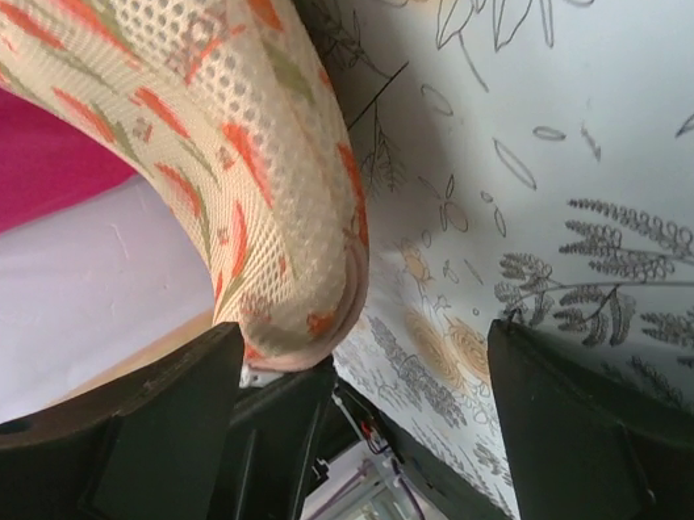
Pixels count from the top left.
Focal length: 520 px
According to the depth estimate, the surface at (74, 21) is 13 cm from the camera.
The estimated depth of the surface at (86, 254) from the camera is 79 cm.
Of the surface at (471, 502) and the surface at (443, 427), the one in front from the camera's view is the surface at (443, 427).
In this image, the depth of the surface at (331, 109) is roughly 12 cm.
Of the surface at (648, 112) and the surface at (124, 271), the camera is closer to the surface at (648, 112).
